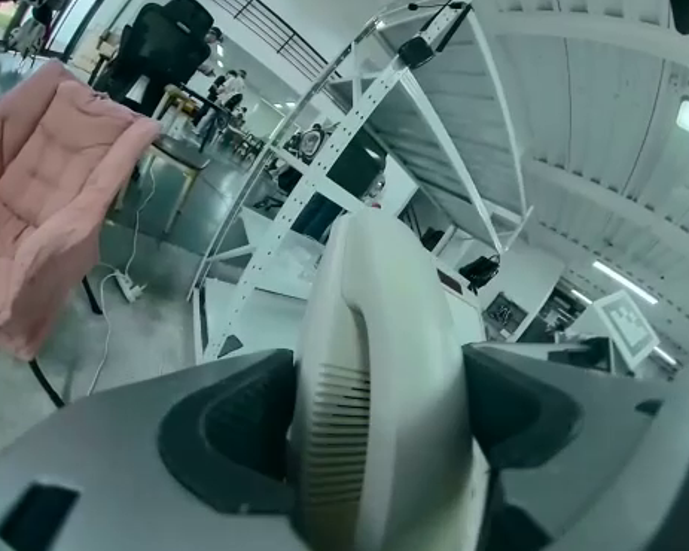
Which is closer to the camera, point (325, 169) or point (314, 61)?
point (325, 169)

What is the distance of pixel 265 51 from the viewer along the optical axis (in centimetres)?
391.6

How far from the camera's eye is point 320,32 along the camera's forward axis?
3833mm

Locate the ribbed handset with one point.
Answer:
(375, 422)

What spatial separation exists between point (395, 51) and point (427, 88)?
0.301 metres

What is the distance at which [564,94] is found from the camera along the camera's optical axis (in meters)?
0.963

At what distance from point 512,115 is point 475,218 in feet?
4.327

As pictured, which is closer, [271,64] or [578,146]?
[578,146]

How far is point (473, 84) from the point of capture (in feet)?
2.351

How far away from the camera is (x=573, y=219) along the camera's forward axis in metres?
2.350

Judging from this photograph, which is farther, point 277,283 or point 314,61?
point 314,61

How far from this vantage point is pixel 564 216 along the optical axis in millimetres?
2484

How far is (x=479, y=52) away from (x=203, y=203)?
6.837ft

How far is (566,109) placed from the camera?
1.082 meters

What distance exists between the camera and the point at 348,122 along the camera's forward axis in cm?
52.9

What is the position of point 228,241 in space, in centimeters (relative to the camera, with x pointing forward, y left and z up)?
(127.0, 69.0, 18.0)

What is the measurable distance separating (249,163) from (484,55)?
5308 mm

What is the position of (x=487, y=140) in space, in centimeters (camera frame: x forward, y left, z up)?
(107.2, -89.2, 83.1)
